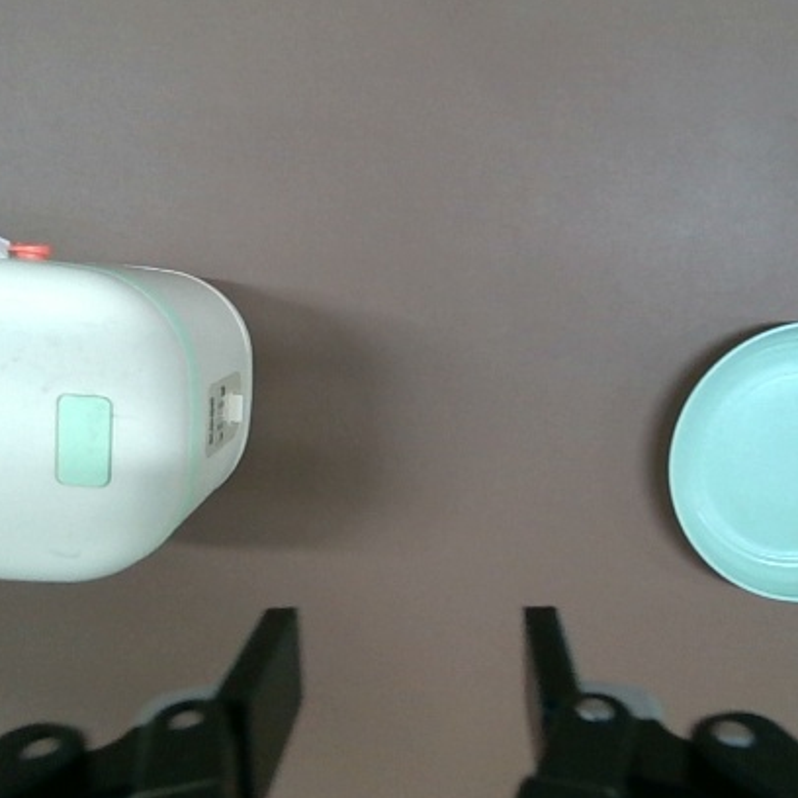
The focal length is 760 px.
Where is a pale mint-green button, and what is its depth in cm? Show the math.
Position in the image: (85, 417)
Endpoints: (84, 396), (84, 486)
Size in the image = 486 - 396 = 90 px
Physical size: about 4.4 cm
Depth = focal length * physical size / size in the image = 760 * 4.4 / 90 = 37.2 cm
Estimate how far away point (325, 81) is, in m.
0.514
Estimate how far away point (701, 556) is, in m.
0.525
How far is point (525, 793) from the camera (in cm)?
8.1
